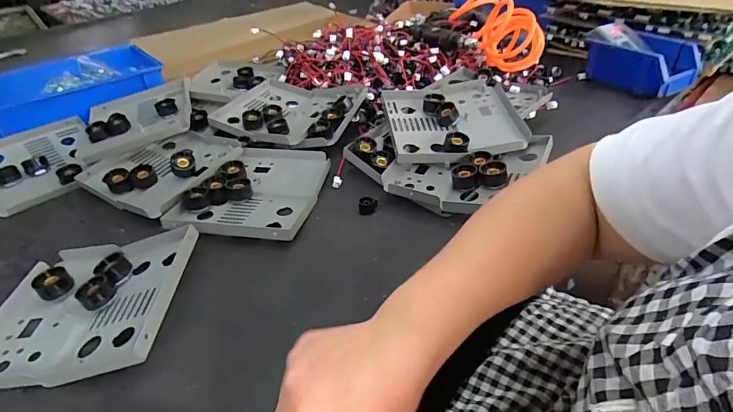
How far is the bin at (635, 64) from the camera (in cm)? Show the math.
Edges: (586, 38), (702, 70)
True size ≈ 20.8 cm
Apparent size = √((702 - 586)² + (70 - 38)²) = 120 px
Focal length ≈ 430 px
Depth = focal length · true size / apparent size = 430 · 20.8 / 120 = 74.5 cm
